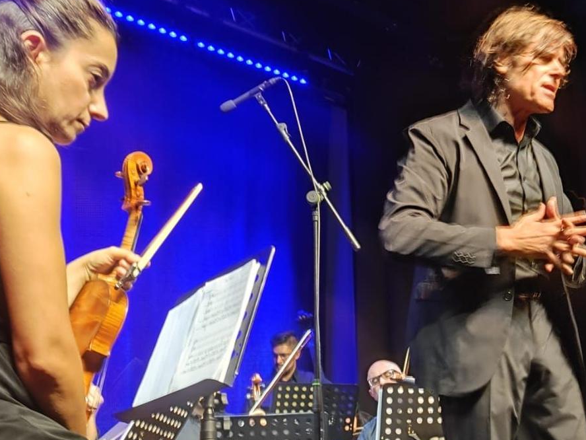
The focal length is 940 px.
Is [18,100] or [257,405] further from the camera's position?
[257,405]

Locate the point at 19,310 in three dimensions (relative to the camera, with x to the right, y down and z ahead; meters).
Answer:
(-0.43, 0.14, 1.54)

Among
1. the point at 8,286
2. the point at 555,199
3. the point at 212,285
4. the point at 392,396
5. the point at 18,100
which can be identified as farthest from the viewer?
the point at 392,396

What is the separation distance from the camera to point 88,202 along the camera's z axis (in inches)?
300

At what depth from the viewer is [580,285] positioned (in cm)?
278

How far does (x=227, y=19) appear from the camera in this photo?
26.6ft

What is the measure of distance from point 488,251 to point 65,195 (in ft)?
18.2

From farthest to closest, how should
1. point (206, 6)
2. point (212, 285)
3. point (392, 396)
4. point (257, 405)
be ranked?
point (206, 6), point (257, 405), point (392, 396), point (212, 285)

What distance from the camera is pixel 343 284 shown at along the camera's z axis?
8753 millimetres

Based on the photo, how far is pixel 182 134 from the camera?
27.6 ft

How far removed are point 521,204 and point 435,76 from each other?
221 inches

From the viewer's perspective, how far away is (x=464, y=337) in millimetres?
2494

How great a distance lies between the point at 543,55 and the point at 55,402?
191cm

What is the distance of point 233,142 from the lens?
8.79 m

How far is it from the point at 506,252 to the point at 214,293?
1.19m

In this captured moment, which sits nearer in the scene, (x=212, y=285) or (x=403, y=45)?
(x=212, y=285)

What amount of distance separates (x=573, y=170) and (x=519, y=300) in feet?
15.6

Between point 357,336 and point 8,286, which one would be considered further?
point 357,336

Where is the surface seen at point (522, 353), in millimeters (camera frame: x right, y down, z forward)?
(624, 363, 2507)

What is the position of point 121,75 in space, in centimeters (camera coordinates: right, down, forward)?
(-141, -120, 810)

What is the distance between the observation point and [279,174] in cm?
908

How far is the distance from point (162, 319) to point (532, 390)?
18.1 ft

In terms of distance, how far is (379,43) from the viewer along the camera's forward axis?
837 centimetres
